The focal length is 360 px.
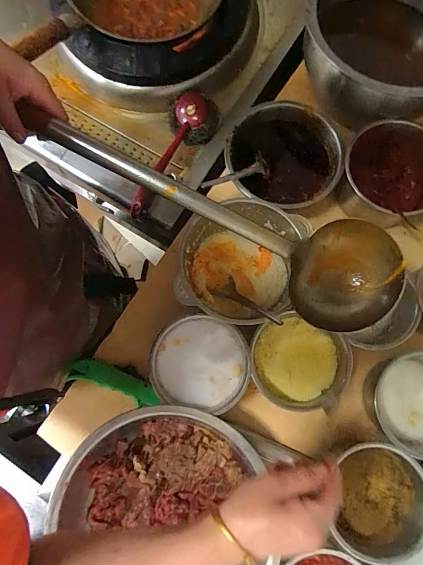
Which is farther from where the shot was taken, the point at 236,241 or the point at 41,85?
the point at 236,241

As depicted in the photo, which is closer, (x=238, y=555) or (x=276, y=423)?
(x=238, y=555)

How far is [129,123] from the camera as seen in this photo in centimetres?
73.5

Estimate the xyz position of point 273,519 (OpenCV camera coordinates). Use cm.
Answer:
(5.0, 19.1, 28.8)

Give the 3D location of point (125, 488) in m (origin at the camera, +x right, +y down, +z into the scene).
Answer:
(-0.122, 0.291, 0.504)

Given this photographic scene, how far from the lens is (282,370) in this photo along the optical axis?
502 millimetres

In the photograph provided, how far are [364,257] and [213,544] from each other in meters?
0.311

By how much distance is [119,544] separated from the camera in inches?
12.21

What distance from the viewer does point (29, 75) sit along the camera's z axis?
0.364 metres

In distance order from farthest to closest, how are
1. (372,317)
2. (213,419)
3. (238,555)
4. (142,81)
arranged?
(142,81), (213,419), (372,317), (238,555)

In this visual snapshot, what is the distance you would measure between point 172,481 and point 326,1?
33.47 inches

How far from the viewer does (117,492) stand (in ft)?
1.652

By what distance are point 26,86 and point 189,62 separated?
41.2 cm

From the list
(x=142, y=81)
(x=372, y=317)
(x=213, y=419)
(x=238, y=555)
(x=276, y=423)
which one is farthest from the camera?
(x=142, y=81)

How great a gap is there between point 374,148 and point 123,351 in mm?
520

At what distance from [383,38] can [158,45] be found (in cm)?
41.7

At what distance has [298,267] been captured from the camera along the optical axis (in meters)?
0.431

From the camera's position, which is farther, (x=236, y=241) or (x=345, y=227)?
(x=236, y=241)

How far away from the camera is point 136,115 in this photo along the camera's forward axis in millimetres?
741

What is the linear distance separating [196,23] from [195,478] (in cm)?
83.5

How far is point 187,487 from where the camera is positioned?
49.0cm

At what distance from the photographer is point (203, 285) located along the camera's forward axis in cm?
55.7

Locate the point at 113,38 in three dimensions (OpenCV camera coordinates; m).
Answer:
(-0.180, -0.451, 0.660)
